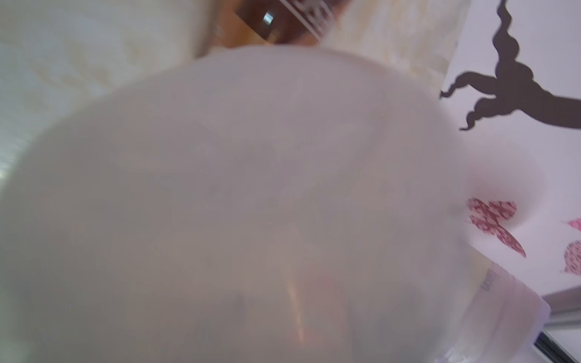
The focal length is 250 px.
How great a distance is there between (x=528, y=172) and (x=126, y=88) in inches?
24.96

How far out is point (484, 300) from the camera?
412 mm

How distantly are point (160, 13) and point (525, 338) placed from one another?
1.867 feet

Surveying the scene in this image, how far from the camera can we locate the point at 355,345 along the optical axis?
0.420ft

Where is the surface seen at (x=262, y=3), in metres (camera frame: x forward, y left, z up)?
(0.106, 0.012, 0.074)

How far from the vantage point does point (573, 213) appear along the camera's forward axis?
1.466 feet

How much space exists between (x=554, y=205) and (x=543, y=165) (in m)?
0.092

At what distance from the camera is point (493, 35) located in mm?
351

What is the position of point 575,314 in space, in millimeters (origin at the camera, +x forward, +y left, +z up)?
(544, -612, -264)

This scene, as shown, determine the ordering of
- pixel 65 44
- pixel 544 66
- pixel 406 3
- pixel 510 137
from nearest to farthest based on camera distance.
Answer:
pixel 65 44 < pixel 406 3 < pixel 544 66 < pixel 510 137

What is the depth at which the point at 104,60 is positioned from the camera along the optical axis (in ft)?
0.392

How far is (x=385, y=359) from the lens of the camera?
0.214 feet

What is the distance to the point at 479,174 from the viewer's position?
1.837 feet

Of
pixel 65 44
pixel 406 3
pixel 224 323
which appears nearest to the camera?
pixel 224 323

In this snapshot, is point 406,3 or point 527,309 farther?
point 527,309

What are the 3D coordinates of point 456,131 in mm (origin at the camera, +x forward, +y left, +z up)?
(523, -357, 103)

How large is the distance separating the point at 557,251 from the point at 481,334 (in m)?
0.314

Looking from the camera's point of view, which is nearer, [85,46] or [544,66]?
[85,46]

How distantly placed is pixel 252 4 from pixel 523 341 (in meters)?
0.538

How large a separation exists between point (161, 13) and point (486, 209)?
759mm

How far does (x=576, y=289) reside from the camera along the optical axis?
55.0 centimetres

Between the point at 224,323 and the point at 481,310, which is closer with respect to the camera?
the point at 224,323

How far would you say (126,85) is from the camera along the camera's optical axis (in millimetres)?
132
